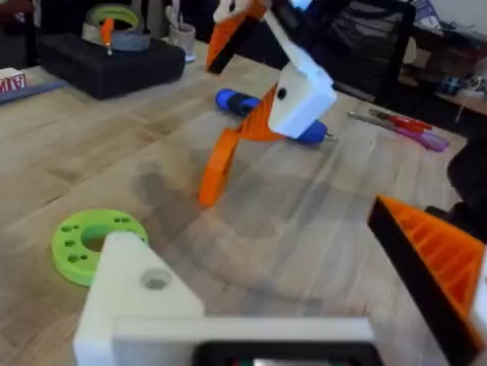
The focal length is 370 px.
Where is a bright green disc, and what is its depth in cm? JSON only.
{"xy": [81, 232], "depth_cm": 35.2}
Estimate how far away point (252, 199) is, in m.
0.479
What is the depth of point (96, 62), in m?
0.599
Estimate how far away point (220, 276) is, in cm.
36.6
